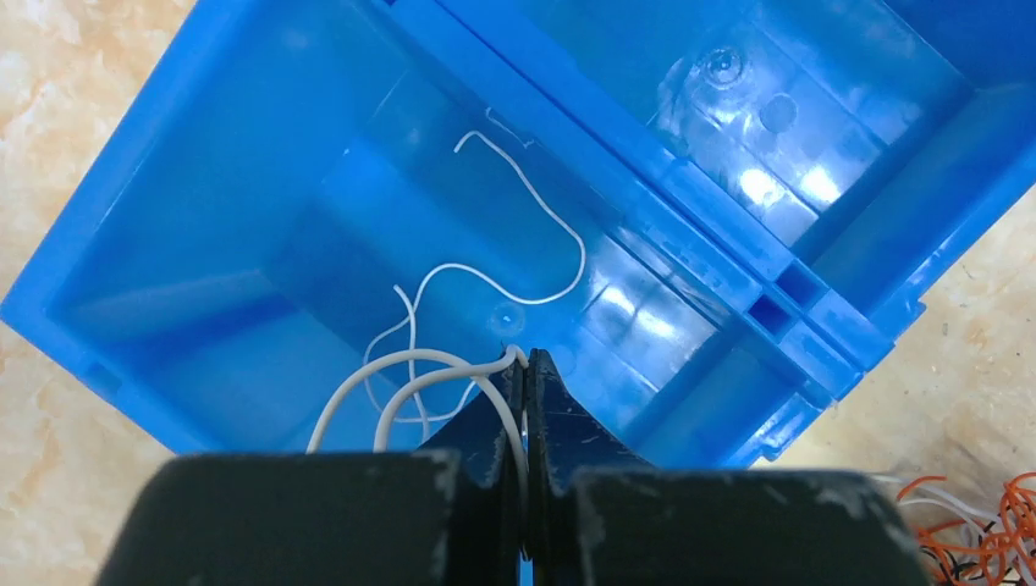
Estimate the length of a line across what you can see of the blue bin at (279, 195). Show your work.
Real size ≈ 30.6 cm
Opposite edges: (50, 233), (980, 233)
Size in pixels = 980 − 50 = 930 px
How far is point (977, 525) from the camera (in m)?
0.261
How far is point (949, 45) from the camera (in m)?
0.222
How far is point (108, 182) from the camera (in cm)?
14.8
